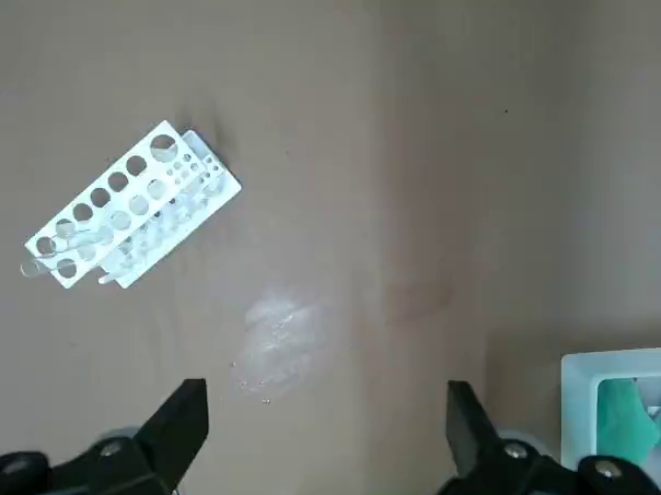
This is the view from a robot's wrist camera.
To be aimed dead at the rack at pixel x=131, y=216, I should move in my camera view up.
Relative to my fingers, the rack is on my left.
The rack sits 48.2 cm from the camera.
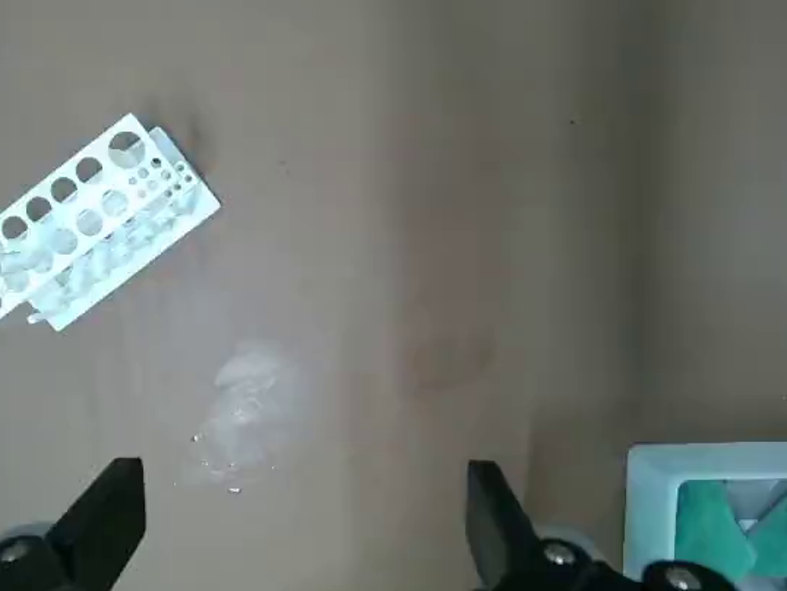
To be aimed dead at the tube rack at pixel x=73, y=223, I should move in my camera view up.
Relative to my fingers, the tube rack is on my left.
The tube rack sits 48.8 cm from the camera.
